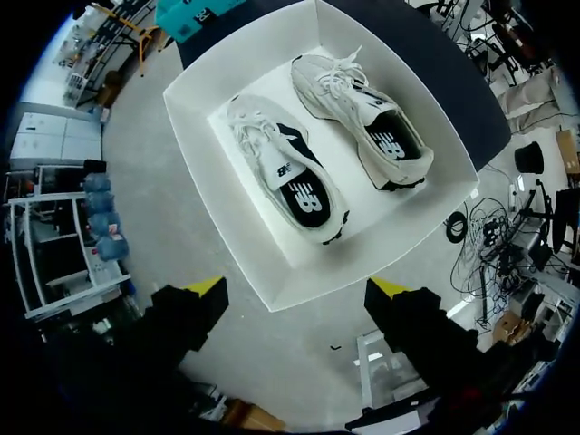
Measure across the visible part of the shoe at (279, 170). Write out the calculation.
True size: about 8.4 cm
Edge pixels: (258, 182), (312, 154)
Size in pixels = sqrt((312 - 258)^2 + (182 - 154)^2) = 61 px
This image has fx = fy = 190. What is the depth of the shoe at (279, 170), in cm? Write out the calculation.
Distance from the camera = focal length * true size / size in pixels = 190 * 8.4 / 61 = 26.2 cm
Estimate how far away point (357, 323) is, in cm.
112.9
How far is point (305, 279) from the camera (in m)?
0.262
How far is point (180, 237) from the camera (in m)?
1.356
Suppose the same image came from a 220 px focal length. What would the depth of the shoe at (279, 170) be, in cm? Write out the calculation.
Distance from the camera = focal length * true size / size in pixels = 220 * 8.4 / 61 = 30.3 cm
